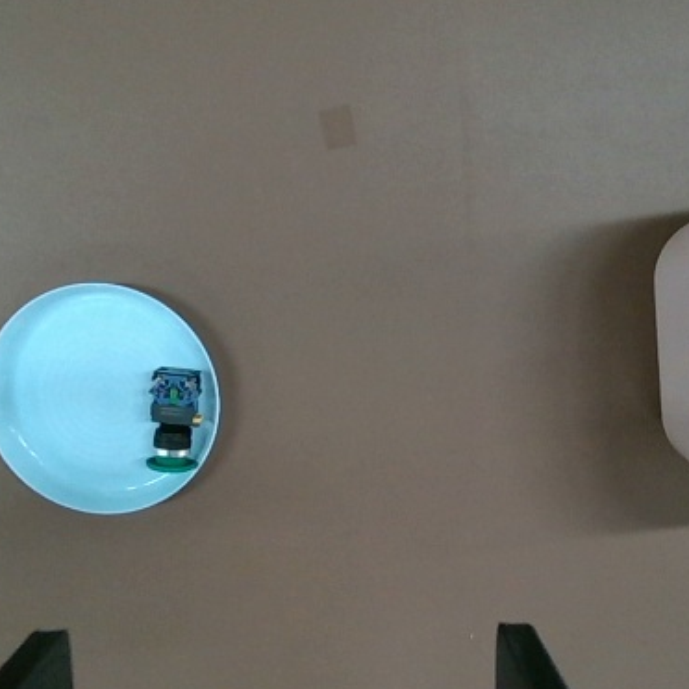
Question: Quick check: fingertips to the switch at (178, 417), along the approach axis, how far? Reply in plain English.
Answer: In the pointing direction, the distance still to close between the jaws and the switch at (178, 417) is 381 mm.

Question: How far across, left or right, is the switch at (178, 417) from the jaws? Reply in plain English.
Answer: Taken left-right from the claw, the switch at (178, 417) is located 108 mm to the left.

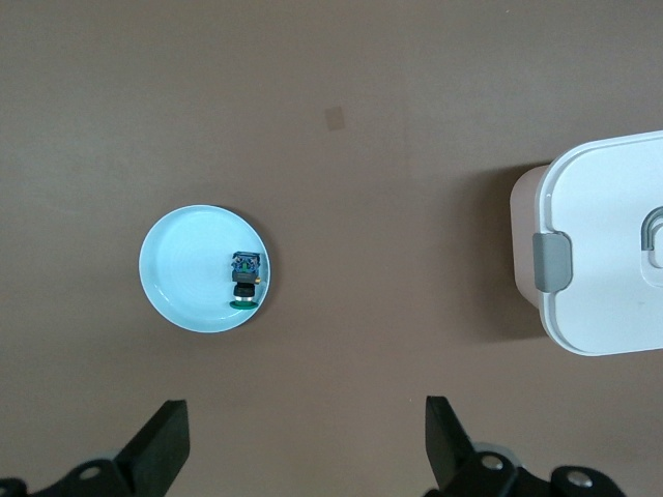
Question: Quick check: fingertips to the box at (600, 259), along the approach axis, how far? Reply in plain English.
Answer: In the pointing direction, the distance still to close between the jaws and the box is 262 mm.

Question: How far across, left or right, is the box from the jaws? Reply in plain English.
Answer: Taken left-right from the claw, the box is located 291 mm to the right.

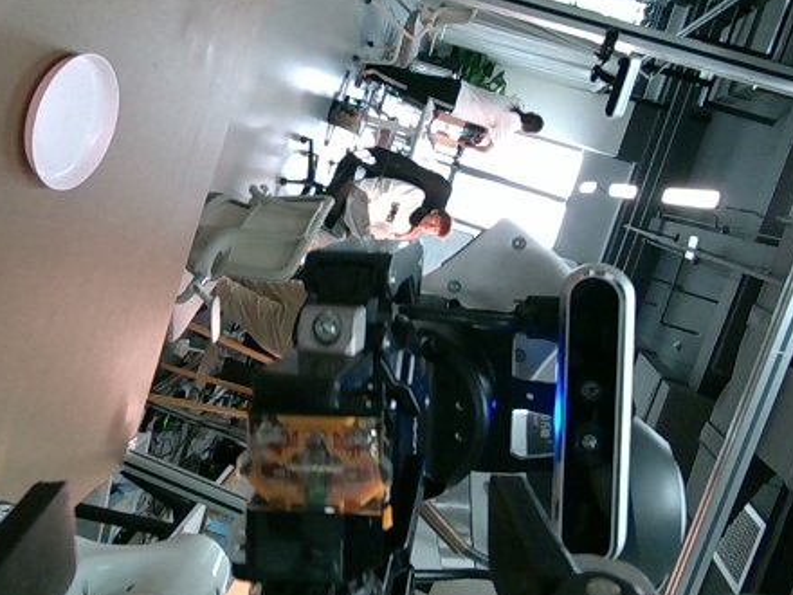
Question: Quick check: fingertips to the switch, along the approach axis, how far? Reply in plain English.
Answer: In the pointing direction, the distance still to close between the jaws and the switch is 56 mm.

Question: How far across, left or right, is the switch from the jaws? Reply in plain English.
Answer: Taken left-right from the claw, the switch is located 7 mm to the right.

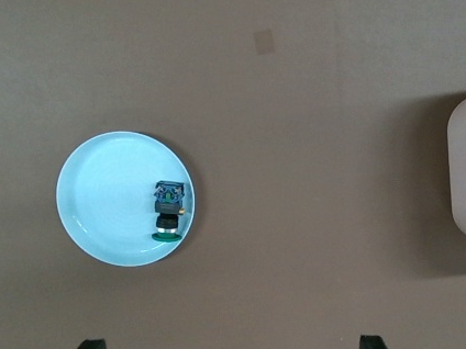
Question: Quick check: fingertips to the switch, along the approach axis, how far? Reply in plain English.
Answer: In the pointing direction, the distance still to close between the jaws and the switch is 392 mm.

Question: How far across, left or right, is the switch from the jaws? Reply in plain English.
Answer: Taken left-right from the claw, the switch is located 112 mm to the left.

